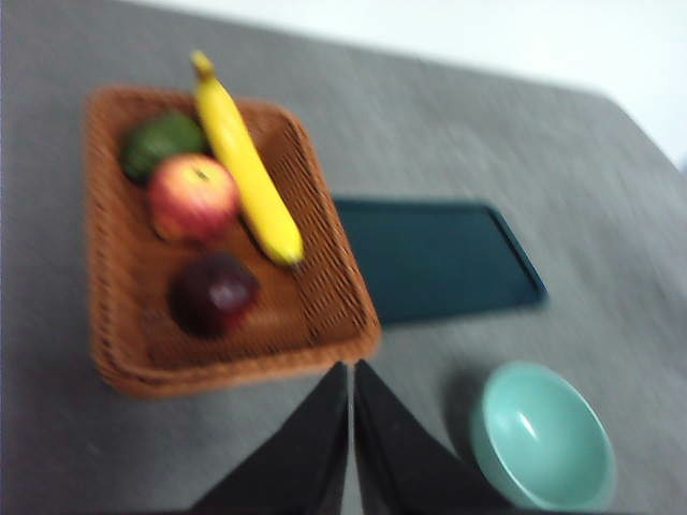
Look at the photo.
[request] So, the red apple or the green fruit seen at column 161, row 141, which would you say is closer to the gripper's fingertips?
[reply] The red apple.
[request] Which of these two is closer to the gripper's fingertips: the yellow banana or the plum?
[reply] The plum.
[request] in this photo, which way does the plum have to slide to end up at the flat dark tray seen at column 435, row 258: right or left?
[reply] Right.
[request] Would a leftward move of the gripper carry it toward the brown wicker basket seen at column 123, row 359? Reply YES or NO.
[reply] YES.
